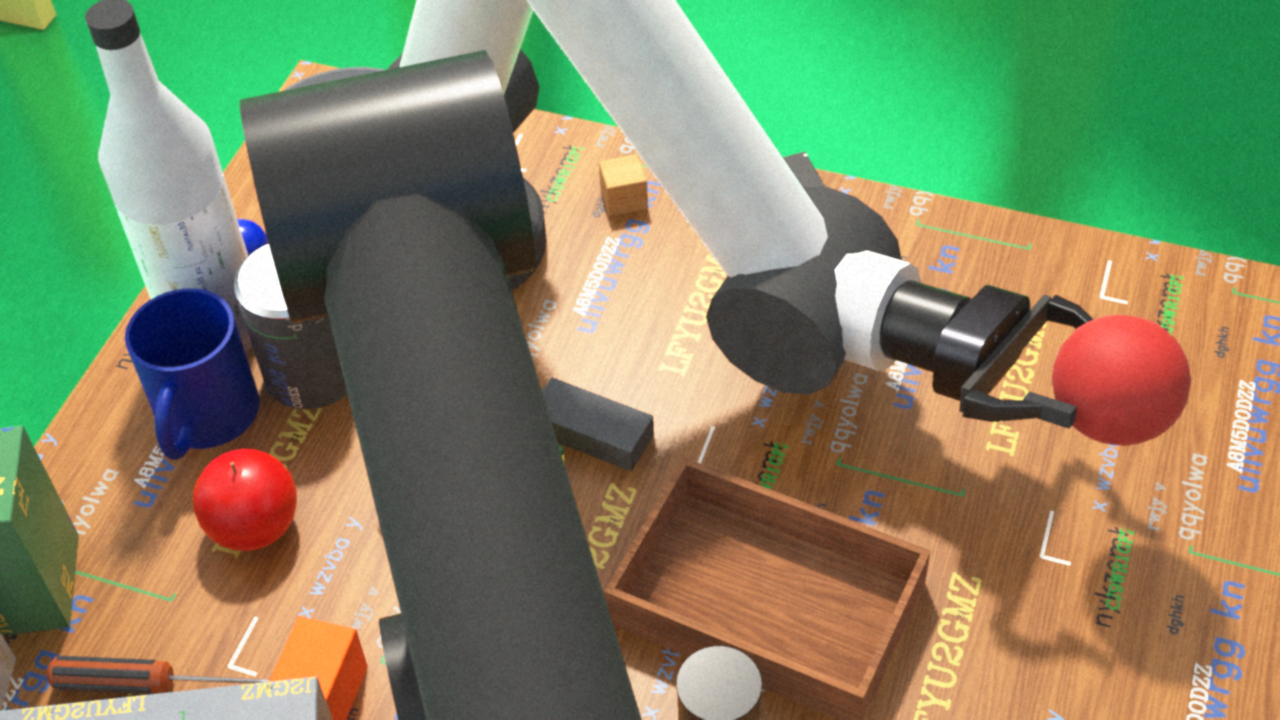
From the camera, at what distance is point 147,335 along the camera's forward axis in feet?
4.039

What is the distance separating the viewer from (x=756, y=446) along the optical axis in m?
1.232

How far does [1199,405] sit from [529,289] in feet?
1.644

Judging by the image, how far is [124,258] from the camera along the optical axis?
86.65 inches

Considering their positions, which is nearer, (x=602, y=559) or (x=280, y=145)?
(x=280, y=145)

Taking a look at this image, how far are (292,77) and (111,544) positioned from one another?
48.2 centimetres

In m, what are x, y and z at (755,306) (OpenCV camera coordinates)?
(0.077, -0.036, 1.154)

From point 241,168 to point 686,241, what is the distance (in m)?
0.376

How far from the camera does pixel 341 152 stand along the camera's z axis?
0.685 m

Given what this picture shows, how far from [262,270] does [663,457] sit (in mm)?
309

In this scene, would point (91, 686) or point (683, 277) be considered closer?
point (91, 686)

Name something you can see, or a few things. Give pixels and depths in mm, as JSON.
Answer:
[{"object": "block", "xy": [598, 424], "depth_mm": 1220}, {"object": "screwdriver", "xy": [121, 675], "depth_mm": 1108}]

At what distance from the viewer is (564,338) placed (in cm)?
130.2

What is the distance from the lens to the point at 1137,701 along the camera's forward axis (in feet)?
3.595

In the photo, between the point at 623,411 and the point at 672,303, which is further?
the point at 672,303

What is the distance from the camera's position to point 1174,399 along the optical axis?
41.73 inches

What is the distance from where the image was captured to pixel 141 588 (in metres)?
1.174

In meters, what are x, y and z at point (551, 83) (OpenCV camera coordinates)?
(-0.121, -0.379, 2.383)
